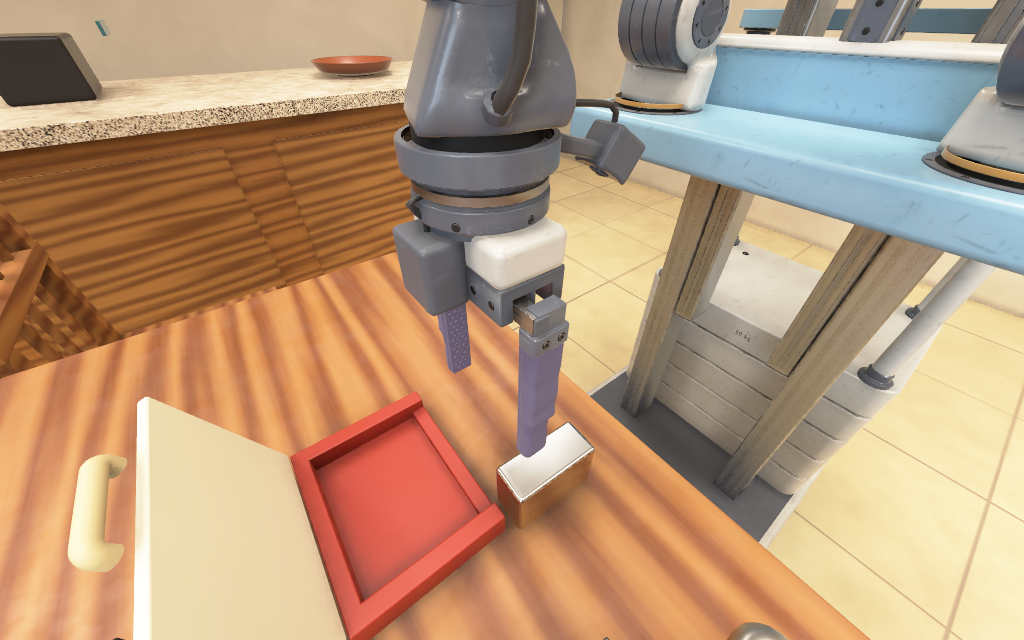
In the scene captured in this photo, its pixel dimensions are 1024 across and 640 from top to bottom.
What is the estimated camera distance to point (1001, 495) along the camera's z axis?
3.732 feet

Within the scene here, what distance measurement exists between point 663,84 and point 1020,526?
1661mm

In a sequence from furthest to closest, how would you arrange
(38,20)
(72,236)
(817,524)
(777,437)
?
(38,20) → (72,236) → (817,524) → (777,437)

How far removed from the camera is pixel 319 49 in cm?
225.3

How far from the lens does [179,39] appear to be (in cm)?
189.7

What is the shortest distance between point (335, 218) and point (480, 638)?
1715mm

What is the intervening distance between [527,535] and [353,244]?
171.0cm

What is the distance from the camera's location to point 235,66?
2.070 m

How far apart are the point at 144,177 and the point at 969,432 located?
296.1 centimetres

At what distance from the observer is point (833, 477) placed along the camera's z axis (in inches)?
46.49

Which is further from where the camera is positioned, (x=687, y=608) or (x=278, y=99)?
(x=278, y=99)

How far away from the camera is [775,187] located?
0.381 metres

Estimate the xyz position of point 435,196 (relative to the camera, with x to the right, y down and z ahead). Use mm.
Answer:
(-30, -49, 147)

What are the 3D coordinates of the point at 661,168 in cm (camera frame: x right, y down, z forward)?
(120.1, -121.7, 297.1)

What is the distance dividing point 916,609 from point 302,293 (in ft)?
5.230

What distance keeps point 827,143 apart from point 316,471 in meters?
0.628

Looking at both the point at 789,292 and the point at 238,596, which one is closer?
the point at 238,596

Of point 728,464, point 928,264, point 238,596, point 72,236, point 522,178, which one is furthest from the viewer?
point 72,236

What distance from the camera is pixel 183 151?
1.249 m

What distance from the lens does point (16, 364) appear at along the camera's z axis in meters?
0.617

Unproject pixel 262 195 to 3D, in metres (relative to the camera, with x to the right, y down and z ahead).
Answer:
(-0.977, -0.488, 1.449)

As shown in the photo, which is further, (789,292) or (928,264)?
(789,292)

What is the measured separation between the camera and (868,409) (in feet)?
2.291
